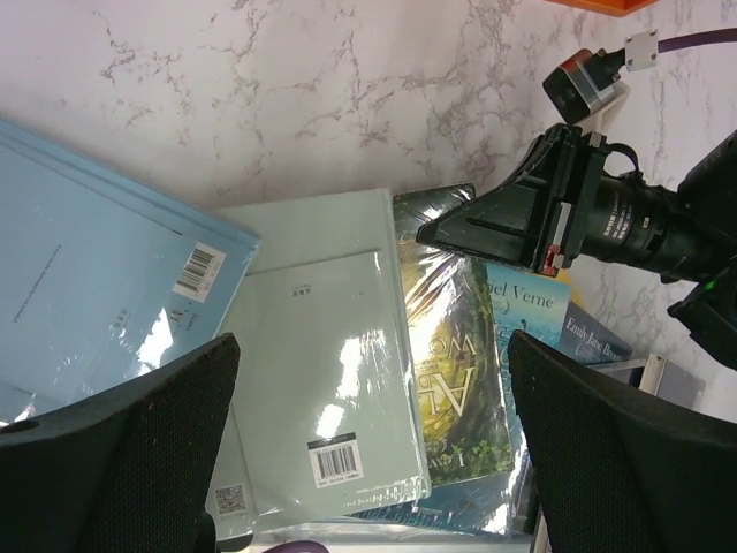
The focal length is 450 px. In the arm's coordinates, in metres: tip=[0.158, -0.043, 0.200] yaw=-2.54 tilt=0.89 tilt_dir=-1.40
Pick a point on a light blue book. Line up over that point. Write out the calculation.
Light blue book: pixel (123, 279)
Where the gripper would land: (259, 286)
Offset right in the image ≈ -0.079 m
Offset up in the image ≈ 0.009 m
Image right, in the arm's axes = (cos(yaw), sin(yaw)) = (cos(-2.54), sin(-2.54)) = (-0.824, -0.566)
Image up, in the arm's axes = (-sin(yaw), cos(yaw)) = (0.566, -0.824)
Move = offset right × image right + offset up × image up = -0.079 × (-0.824, -0.566) + 0.009 × (0.566, -0.824) = (0.070, 0.037) m
New position = tip + move = (0.158, -0.043) + (0.070, 0.037) = (0.228, -0.006) m
Distance to move = √(0.070² + 0.037²) = 0.079 m
Lined up before the move (within 0.02 m)? 0.079 ≥ 0.02, so no
